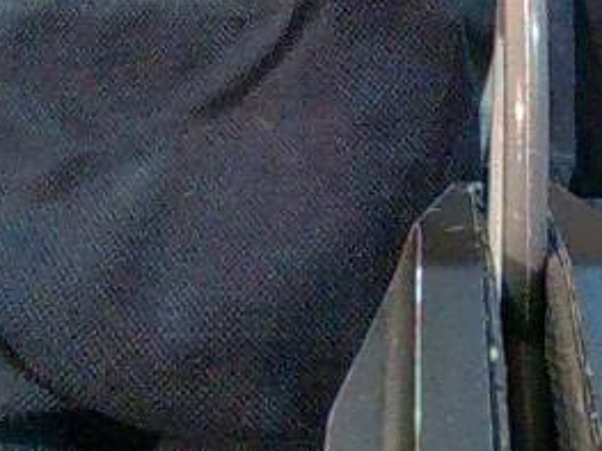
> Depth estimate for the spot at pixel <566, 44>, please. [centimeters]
approximately 22.1 cm
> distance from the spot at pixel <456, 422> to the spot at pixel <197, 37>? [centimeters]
approximately 11.6 cm
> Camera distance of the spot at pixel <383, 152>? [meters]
approximately 0.144 m
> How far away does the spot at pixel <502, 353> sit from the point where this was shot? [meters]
approximately 0.078 m
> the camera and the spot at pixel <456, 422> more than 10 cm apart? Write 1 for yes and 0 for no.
0
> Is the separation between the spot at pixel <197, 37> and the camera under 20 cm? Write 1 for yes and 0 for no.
1
